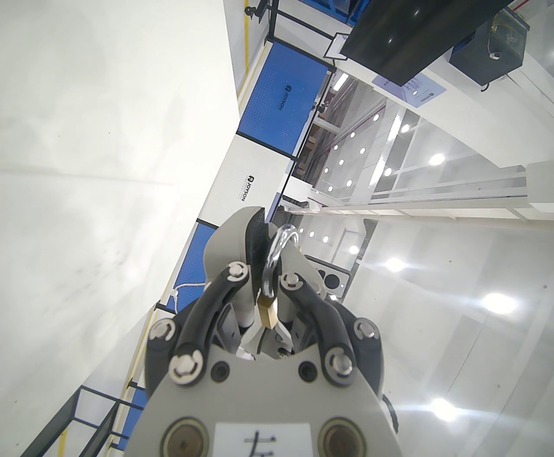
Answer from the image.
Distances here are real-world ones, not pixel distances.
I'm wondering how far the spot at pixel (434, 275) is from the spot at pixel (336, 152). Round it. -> 5.39 meters
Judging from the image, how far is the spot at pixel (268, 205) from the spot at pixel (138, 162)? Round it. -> 3.05 meters
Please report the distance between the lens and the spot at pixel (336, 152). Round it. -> 8.10 meters
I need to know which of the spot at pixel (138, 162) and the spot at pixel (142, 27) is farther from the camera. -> The spot at pixel (138, 162)
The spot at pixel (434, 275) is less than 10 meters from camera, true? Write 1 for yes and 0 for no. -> 1
